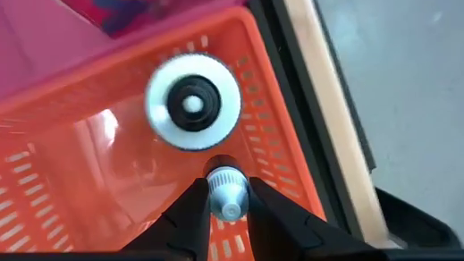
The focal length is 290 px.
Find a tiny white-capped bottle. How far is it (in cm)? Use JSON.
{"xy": [225, 197], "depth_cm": 9.6}
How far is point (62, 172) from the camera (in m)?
0.18
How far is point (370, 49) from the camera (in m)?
0.96
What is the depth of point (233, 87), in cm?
8.1
